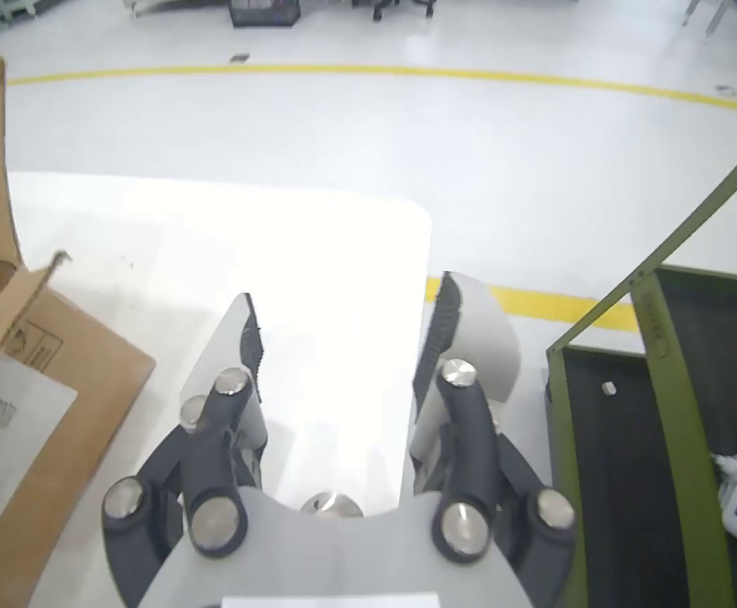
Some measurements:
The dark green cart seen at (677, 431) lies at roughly 45 cm from the camera.
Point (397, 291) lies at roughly 36 cm from the camera.
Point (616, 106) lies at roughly 166 cm from the camera.
